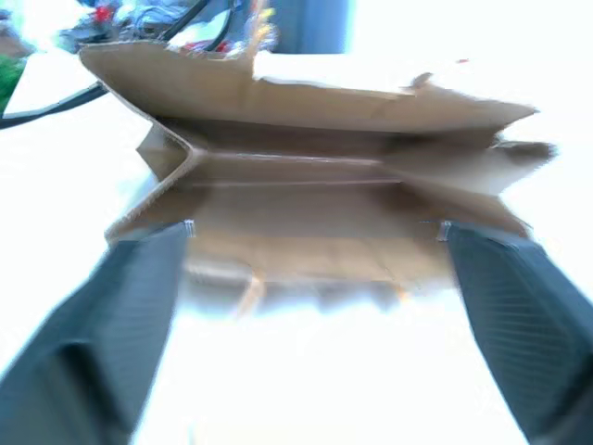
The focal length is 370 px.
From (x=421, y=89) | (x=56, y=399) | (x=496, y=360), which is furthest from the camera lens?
(x=421, y=89)

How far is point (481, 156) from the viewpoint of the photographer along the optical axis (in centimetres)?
21.9

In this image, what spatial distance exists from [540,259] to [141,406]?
0.081 m

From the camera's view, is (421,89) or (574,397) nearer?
(574,397)

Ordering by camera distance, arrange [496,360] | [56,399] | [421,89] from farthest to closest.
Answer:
[421,89] > [496,360] > [56,399]

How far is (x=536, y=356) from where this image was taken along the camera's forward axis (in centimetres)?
6.3

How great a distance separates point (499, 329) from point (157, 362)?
0.232 feet

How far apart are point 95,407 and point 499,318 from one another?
76 mm

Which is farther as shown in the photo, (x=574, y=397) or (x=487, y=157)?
(x=487, y=157)

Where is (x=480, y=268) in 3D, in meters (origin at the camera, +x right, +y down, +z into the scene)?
(0.042, 0.010, 0.081)

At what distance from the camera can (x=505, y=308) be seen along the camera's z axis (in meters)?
0.071

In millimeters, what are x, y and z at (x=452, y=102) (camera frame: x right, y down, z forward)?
(79, -59, 179)

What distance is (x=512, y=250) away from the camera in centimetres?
7.1

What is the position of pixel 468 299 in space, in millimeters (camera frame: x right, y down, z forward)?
(42, 19, 88)

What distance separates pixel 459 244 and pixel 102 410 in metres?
0.086

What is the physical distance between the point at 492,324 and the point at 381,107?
0.146 meters

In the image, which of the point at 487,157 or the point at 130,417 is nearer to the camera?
the point at 130,417

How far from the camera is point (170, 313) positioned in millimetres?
85

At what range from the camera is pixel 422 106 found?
0.186m

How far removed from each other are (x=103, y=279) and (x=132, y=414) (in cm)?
2.5

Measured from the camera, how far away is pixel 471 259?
0.086 m

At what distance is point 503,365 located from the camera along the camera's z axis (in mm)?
72

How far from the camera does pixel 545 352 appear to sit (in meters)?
0.061
